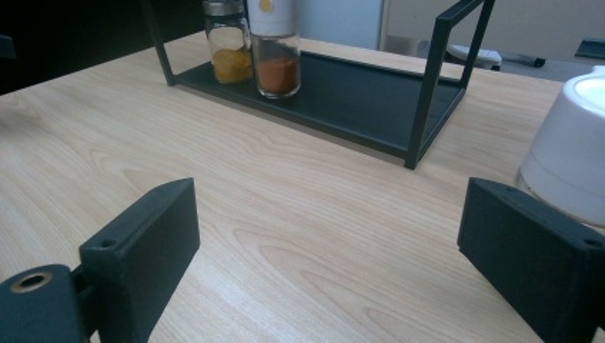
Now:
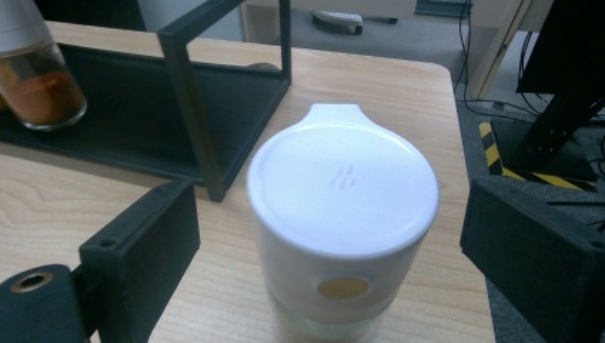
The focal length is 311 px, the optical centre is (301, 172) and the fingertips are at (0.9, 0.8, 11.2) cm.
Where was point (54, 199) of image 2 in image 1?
[281, 144]
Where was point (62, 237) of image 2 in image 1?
[291, 169]
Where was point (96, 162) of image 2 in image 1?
[307, 124]
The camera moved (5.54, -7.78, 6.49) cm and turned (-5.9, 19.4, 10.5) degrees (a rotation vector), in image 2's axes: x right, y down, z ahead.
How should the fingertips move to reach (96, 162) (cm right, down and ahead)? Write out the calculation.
Same point in image 1: (307, 124)
Lens distortion: small
Without the rotation = (307, 124) rotated by (5.9, -19.4, -10.5) degrees = (185, 96)
Parallax in x = 185 - 96 = 89 px
Pixels from centre = 185 - 301 = -116 px
Depth = (focal length * move right - pixels from centre * move ahead) / parallax = (311 * 5.54 - (-116) * 6.49) / 89 = (1722.94 - (-752.84)) / 89 = 2475.78 / 89 = 27.8 cm
Right of the camera: about -18.5 cm
Down from the camera: about -1.0 cm
From the fingertips = (right, down, depth) - fingertips = (-18.5, -1.0, 27.8) - (0.9, 0.8, 11.2) = (-19.4, -1.8, 16.6) cm
If I closed now, would that point be between the fingertips? no
